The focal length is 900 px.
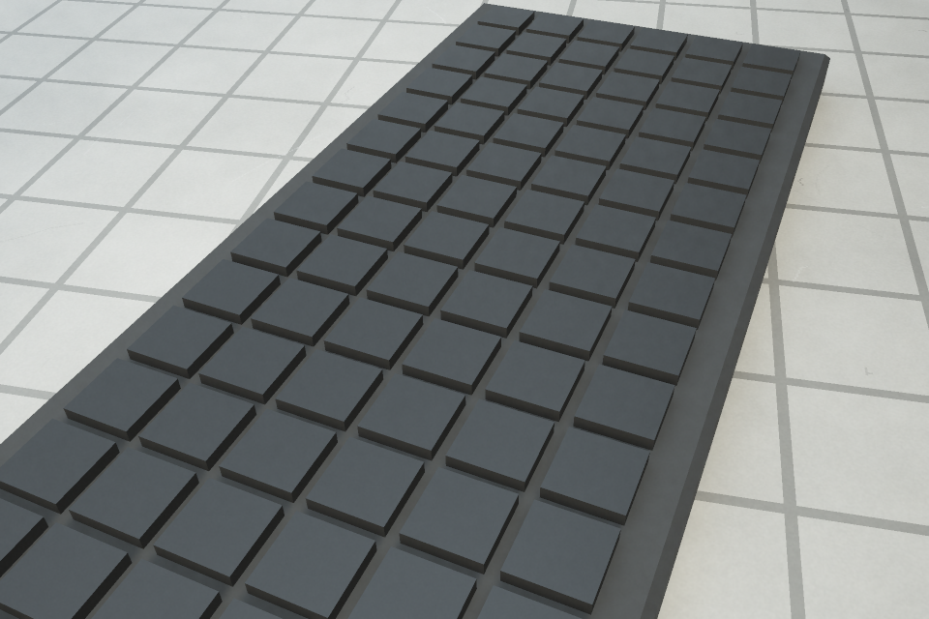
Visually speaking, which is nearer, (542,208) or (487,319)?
(487,319)

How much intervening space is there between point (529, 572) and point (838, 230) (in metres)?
0.153

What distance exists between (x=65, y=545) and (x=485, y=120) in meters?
0.167

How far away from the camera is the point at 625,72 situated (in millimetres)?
292

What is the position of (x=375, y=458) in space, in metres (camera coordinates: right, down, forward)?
(-0.017, 0.028, 0.168)

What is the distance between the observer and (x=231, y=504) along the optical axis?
16.1 centimetres

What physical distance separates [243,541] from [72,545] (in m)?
0.030

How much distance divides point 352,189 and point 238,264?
4.2 centimetres

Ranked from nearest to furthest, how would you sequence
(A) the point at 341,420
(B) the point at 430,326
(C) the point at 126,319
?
(A) the point at 341,420 < (B) the point at 430,326 < (C) the point at 126,319

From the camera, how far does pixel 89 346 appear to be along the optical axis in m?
0.220

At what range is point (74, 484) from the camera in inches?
6.50

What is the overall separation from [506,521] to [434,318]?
5.9 centimetres

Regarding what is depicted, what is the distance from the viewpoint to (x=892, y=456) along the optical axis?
188mm

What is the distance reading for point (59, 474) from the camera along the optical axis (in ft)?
0.548

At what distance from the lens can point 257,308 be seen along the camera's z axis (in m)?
0.207

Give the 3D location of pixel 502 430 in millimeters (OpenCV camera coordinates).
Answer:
(7, 23, 173)

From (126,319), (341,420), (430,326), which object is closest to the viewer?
(341,420)

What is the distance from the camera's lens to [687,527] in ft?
0.575

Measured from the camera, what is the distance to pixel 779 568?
168 millimetres

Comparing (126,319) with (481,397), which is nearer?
(481,397)

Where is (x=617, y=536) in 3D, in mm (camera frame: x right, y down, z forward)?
(26, 39, 154)

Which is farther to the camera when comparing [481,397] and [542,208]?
[542,208]
